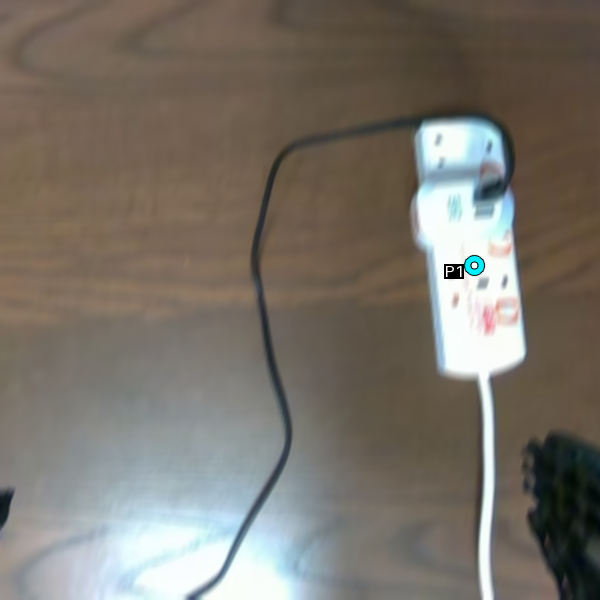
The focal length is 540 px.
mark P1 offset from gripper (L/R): Right: 17.9 centimeters
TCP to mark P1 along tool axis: 32.6 centimeters
